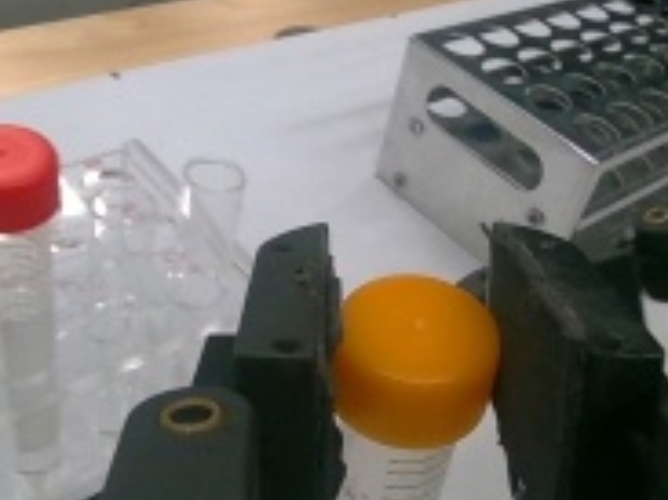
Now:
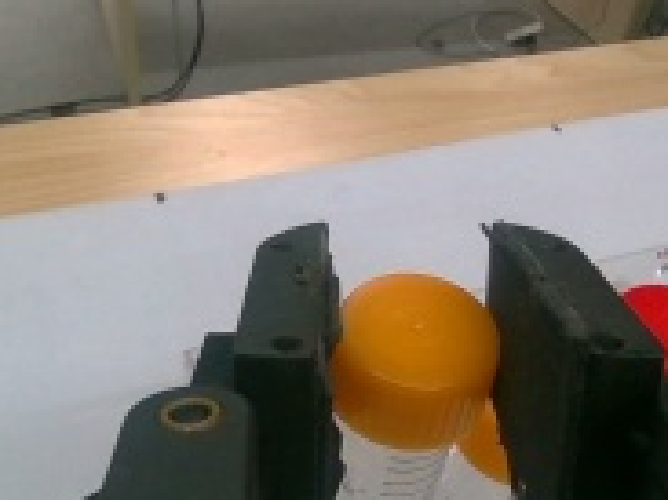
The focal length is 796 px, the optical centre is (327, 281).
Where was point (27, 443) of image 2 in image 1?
out of view
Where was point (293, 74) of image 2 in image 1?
out of view
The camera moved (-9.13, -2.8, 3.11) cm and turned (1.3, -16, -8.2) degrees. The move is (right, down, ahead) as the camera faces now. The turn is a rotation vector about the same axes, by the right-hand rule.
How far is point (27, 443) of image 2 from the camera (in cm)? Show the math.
In image 1: out of view, so can't triangulate
Depth by eye ≈ 24.5 cm
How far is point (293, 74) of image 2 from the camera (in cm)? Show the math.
In image 1: out of view, so can't triangulate
Depth by eye ≈ 177.8 cm
